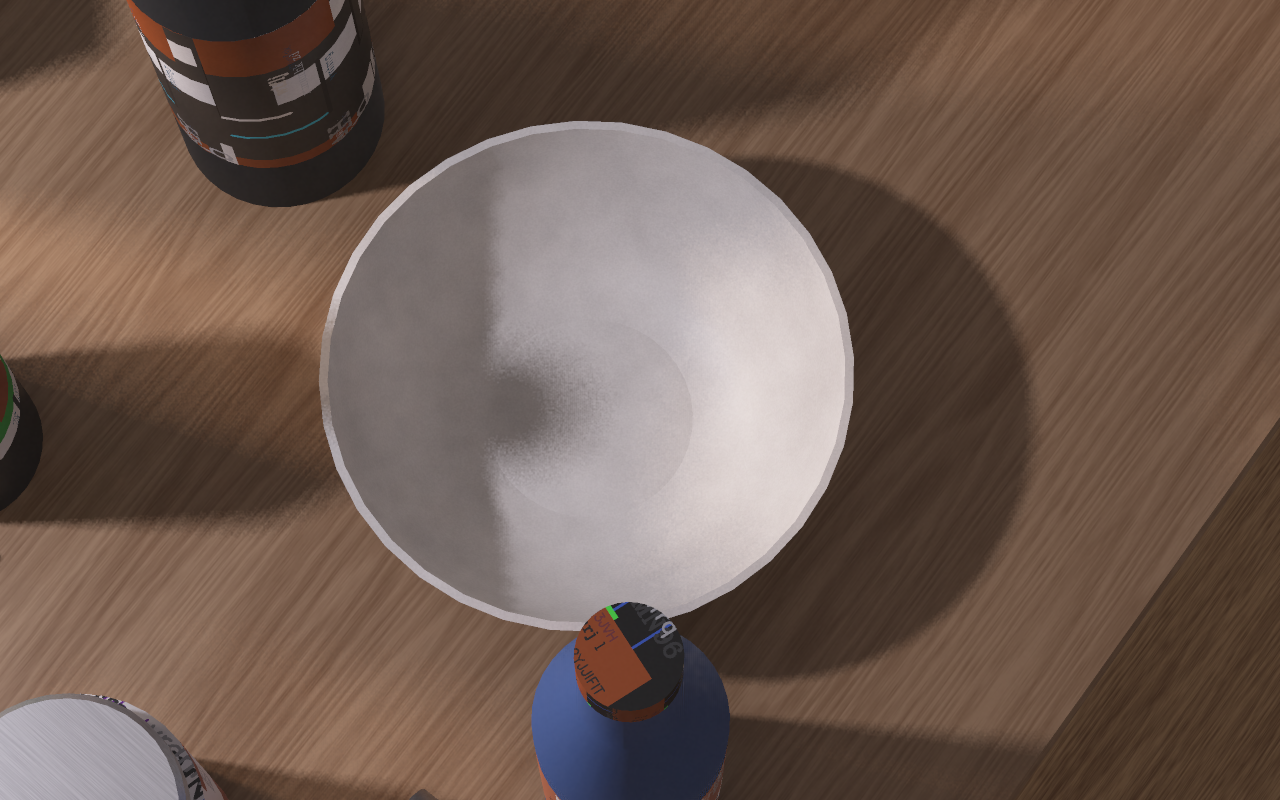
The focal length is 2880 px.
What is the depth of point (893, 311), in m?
1.05
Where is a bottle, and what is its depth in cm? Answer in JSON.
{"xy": [630, 713], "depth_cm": 77.8}
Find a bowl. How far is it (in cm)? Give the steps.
Pixel: (586, 374)
Endpoints: (322, 411), (850, 336)
Span in pixels = √((850 − 322)² + (411 − 336)²) = 533 px
Actual span ≈ 18.1 cm
Depth = focal length × actual span ÷ span in pixels = 2880 × 18.1 ÷ 533 = 97.8 cm
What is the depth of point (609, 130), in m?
1.00
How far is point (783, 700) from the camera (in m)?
1.01
